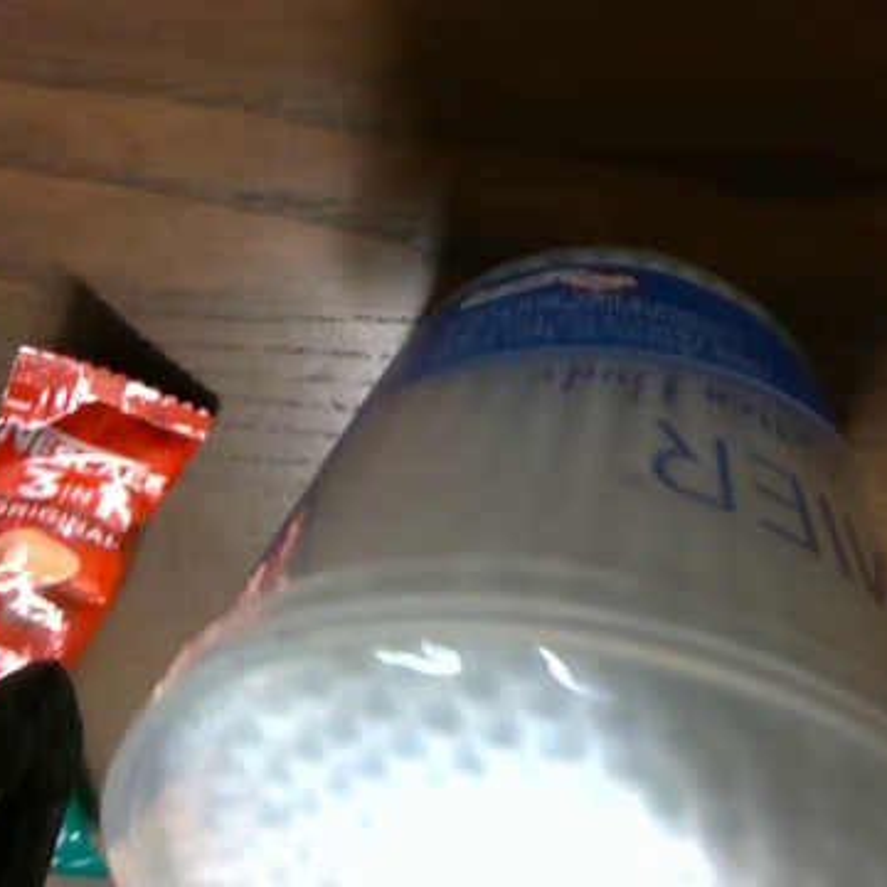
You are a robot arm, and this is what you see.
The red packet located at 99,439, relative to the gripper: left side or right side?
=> The red packet located at 99,439? left.
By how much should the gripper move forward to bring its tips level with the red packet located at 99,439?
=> It's 2.3 inches.
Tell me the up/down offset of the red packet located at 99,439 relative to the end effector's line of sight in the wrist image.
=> 0.4 inches up in the tool frame.
